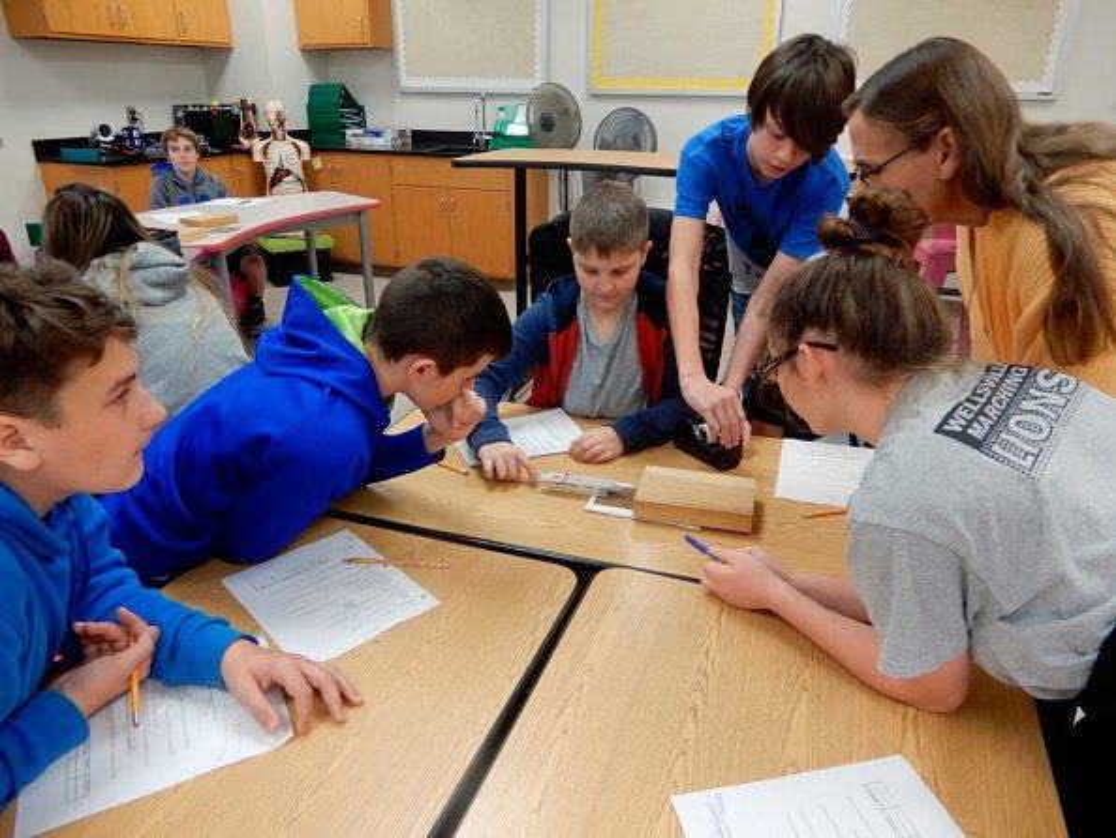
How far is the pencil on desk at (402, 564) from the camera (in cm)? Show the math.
Edges: (343, 560), (449, 567)
Actual span ≈ 15.8 cm
Span in the image = sqrt((449 - 343)^2 + (567 - 560)^2) = 106 px
Focal length ≈ 750 px
Depth = focal length * actual span / span in the image = 750 * 15.8 / 106 = 111.8 cm
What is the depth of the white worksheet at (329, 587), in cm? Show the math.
Edges: (222, 581), (438, 603)
Actual span ≈ 29.9 cm
Span in the image = sqrt((438 - 222)^2 + (603 - 581)^2) = 217 px
Depth = focal length * actual span / span in the image = 750 * 29.9 / 217 = 103.3 cm
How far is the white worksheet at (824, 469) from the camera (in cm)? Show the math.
Edges: (778, 466), (861, 479)
Actual span ≈ 15.9 cm
Span in the image = sqrt((861 - 778)^2 + (479 - 466)^2) = 84 px
Depth = focal length * actual span / span in the image = 750 * 15.9 / 84 = 142.0 cm
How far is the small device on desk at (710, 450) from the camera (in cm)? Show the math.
Edges: (678, 426), (738, 465)
Actual span ≈ 14.4 cm
Span in the image = sqrt((738 - 678)^2 + (465 - 426)^2) = 72 px
Depth = focal length * actual span / span in the image = 750 * 14.4 / 72 = 150.0 cm
